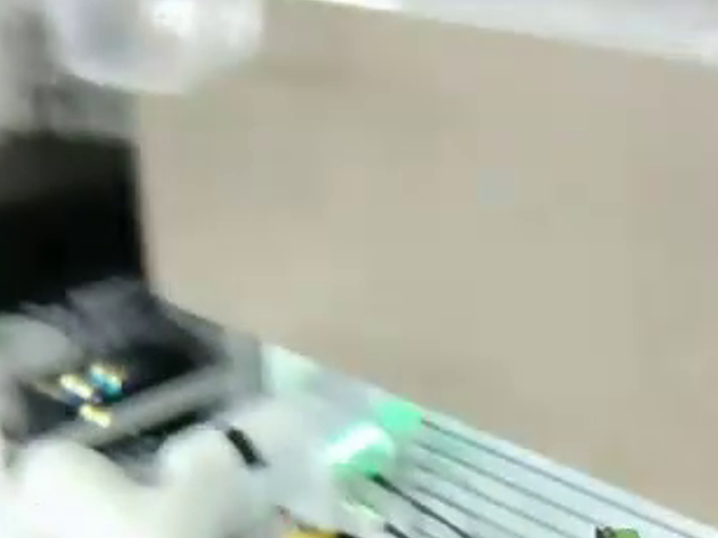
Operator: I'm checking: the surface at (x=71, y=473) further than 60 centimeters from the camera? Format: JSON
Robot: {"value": true}
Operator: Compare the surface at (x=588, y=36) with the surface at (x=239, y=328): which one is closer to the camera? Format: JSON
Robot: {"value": "surface at (x=588, y=36)"}
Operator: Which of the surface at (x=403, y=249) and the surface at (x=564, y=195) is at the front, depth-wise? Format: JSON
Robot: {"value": "surface at (x=564, y=195)"}
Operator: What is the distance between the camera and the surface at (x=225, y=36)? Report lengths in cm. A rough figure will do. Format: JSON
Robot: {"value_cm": 80}
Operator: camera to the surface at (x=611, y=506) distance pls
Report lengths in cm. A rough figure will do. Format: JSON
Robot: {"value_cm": 79}
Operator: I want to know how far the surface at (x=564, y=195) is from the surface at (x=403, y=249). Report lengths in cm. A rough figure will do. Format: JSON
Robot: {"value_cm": 16}
